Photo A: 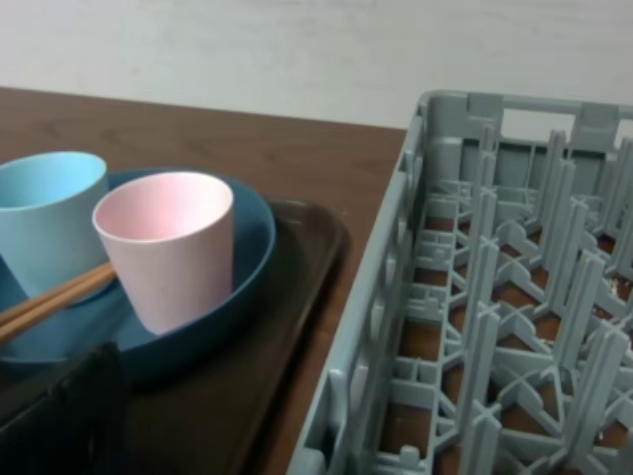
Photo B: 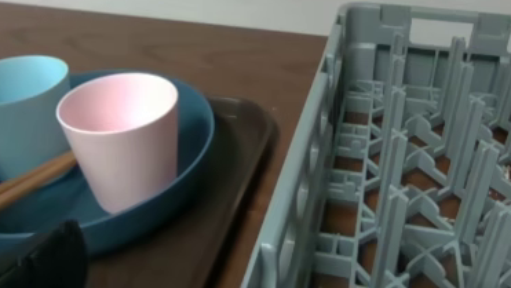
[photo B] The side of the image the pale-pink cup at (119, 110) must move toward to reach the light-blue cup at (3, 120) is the left.
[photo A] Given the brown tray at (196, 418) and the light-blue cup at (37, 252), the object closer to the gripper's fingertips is the brown tray.
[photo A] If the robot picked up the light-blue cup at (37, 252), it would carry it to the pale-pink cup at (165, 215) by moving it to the right in the frame.
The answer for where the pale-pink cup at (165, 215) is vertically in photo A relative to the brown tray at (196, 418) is up.
